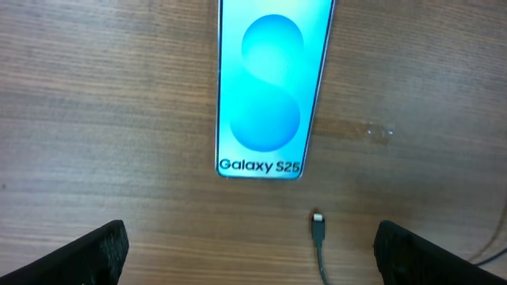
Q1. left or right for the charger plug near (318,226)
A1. right

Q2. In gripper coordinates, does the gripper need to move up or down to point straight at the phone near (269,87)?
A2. up

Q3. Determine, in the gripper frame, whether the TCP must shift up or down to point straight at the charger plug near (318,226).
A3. down

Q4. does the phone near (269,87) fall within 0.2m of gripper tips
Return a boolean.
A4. true

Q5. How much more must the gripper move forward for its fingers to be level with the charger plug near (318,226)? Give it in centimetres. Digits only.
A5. 11.1

